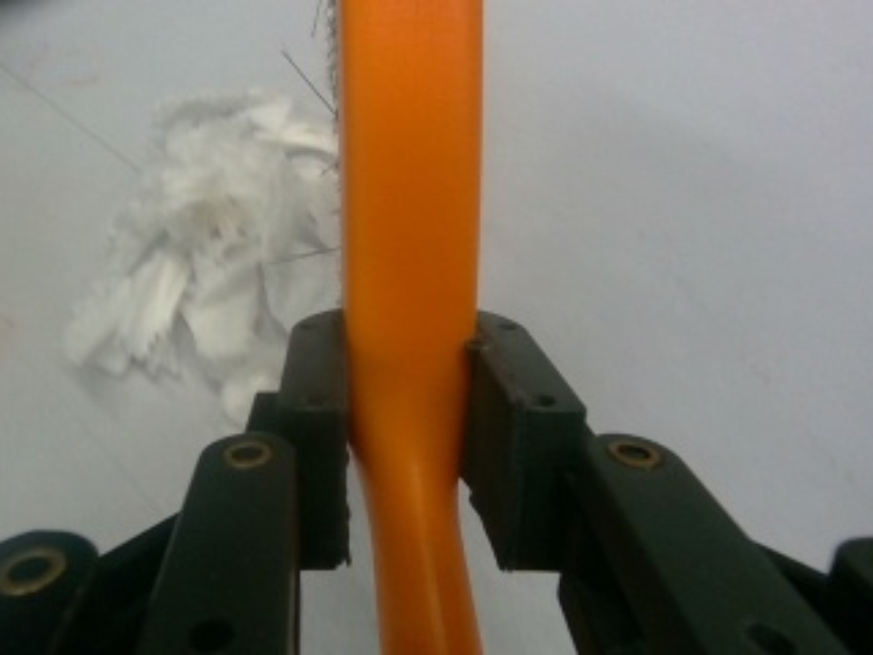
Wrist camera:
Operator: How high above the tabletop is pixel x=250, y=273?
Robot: 0.000 m.
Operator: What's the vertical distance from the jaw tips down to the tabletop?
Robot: 0.092 m.
